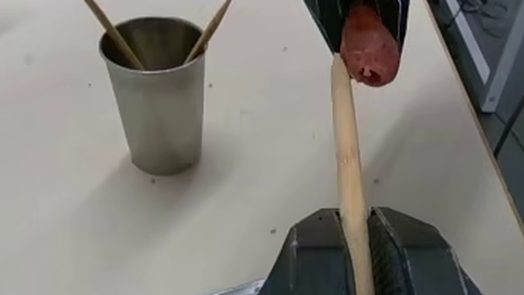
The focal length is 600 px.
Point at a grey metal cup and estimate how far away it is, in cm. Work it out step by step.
Location: (163, 96)
Edges: (147, 17), (167, 174)
Span in the image = √((167 - 147)² + (174 - 17)²) = 158 px
True span ≈ 9.7 cm
Depth = focal length × true span / span in the image = 600 × 9.7 / 158 = 36.8 cm
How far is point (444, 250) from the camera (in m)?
0.077
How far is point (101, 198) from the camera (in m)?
0.366
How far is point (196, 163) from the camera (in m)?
0.391
